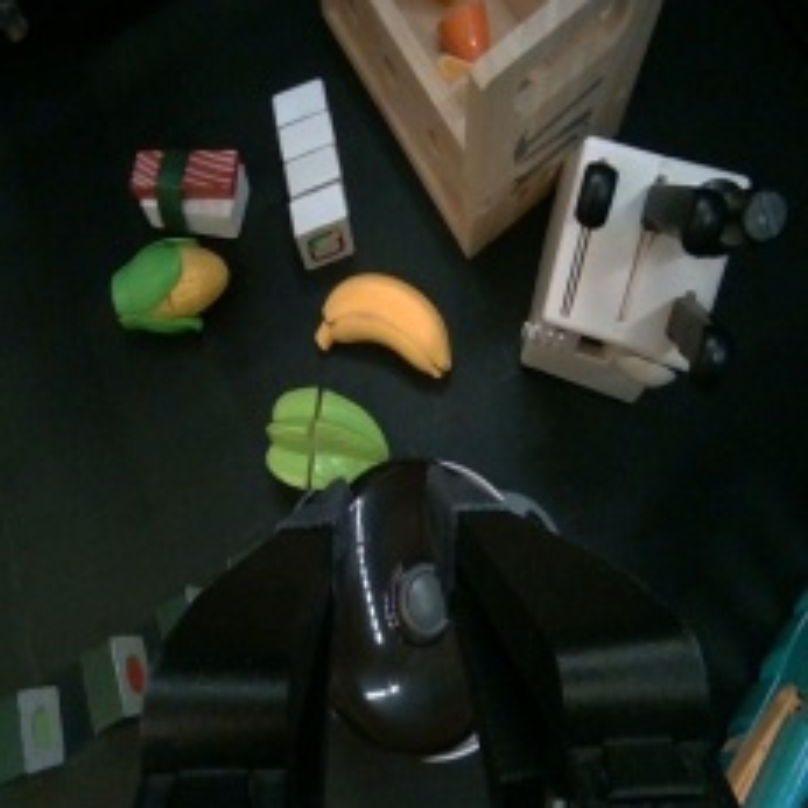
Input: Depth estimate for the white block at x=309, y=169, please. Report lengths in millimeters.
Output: It's roughly 374 mm from the lens.
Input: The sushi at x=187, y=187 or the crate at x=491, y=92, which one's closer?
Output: the crate
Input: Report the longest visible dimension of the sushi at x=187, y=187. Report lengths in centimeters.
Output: I'd say 7.6 cm.
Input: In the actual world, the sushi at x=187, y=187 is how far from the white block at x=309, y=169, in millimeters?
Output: approx 83 mm
